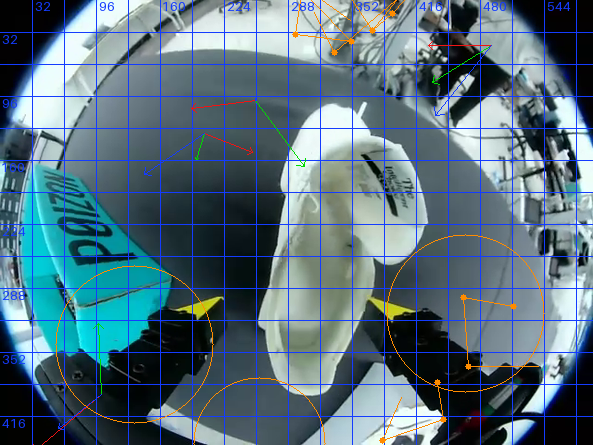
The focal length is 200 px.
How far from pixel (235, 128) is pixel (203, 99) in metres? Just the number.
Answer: 0.093
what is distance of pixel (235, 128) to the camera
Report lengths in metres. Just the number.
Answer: 0.232
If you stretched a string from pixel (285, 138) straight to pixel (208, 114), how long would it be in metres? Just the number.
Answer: 0.127
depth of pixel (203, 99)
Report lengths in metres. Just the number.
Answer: 0.233
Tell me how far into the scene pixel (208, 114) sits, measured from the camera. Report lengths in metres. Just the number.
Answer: 0.232
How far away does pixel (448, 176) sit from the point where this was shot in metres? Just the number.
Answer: 0.241
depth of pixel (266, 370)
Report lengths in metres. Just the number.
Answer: 0.215
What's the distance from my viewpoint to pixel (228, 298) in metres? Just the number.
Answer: 0.220
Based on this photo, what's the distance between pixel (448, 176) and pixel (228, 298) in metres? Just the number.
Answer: 0.375
